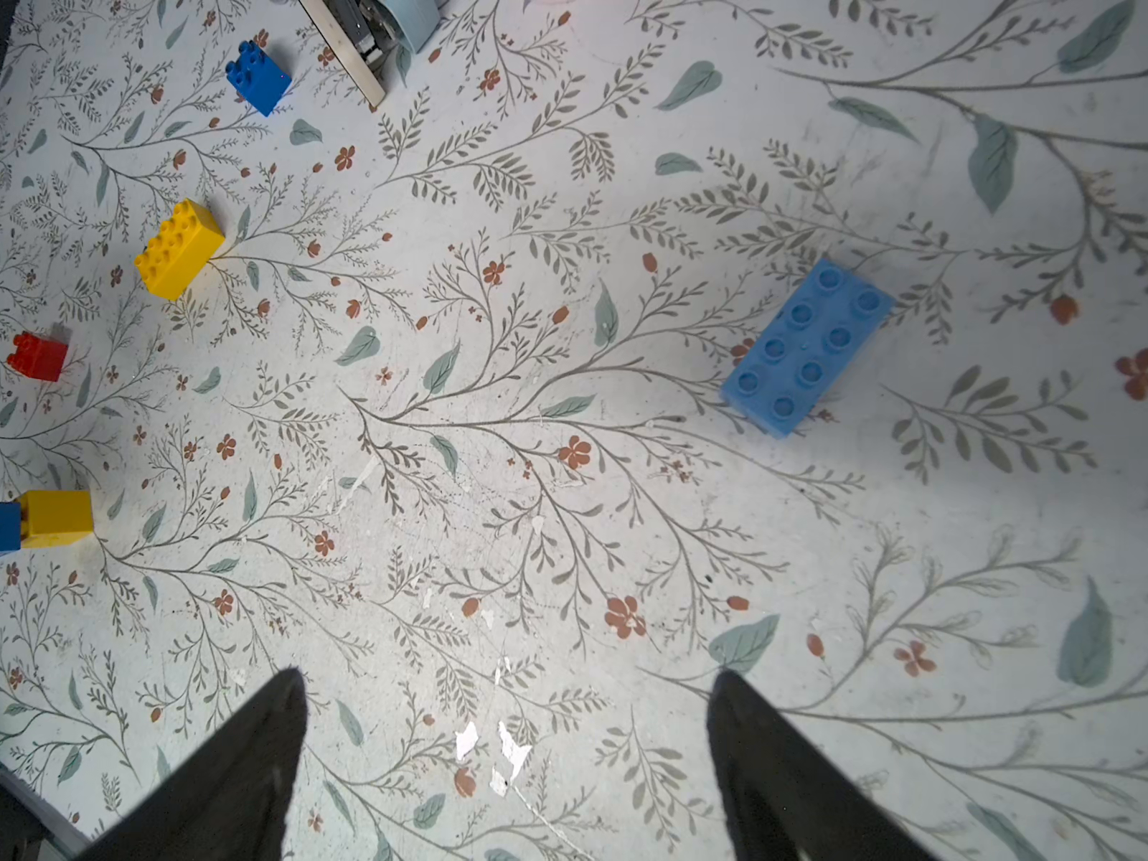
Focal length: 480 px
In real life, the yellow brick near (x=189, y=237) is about 3 inches long.
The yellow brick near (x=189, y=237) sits 14 inches from the camera.
